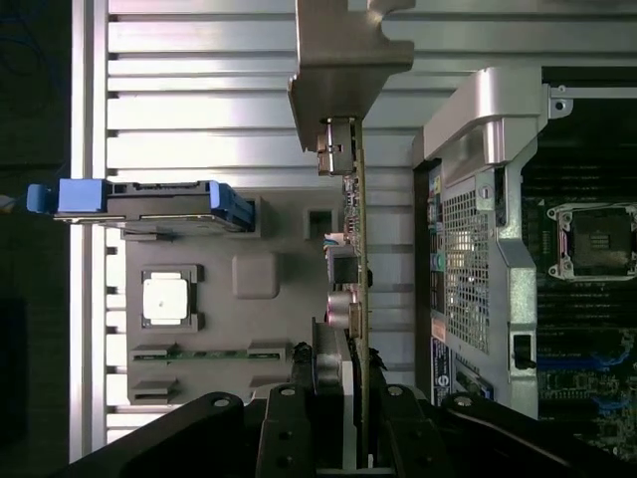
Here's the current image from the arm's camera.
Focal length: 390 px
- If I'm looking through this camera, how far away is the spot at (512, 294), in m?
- 0.226 m.
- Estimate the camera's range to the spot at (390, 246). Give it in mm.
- 397 mm.
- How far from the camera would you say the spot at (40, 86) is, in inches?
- 50.0 in.
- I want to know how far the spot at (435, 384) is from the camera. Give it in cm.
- 37.7 cm.
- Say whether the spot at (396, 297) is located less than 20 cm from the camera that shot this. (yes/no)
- No.
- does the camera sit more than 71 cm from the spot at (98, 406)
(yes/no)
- No.
